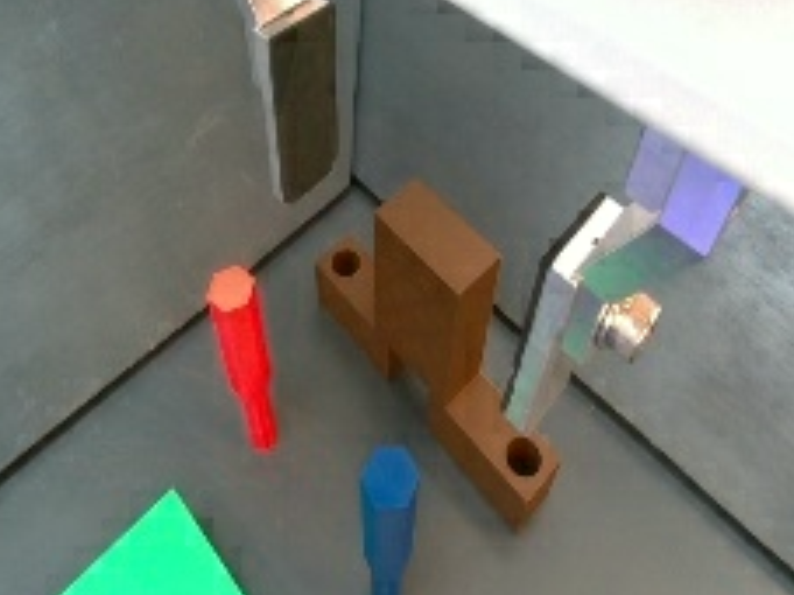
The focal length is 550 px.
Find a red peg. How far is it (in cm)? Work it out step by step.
Pixel: (243, 351)
Edge pixels: (227, 267), (263, 449)
Size in pixels = sqrt((263 - 227)**2 + (449 - 267)**2) = 186 px
True size ~ 9.6 cm
Distance = focal length * true size / size in pixels = 550 * 9.6 / 186 = 28.4 cm
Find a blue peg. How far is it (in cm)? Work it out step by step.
Pixel: (390, 526)
Edge pixels: (365, 530), (414, 530)
Size in pixels = 414 - 365 = 49 px
True size ~ 2.0 cm
Distance = focal length * true size / size in pixels = 550 * 2.0 / 49 = 22.4 cm
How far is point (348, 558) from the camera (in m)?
0.301
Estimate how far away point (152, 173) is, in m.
0.350
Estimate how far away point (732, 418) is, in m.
0.305
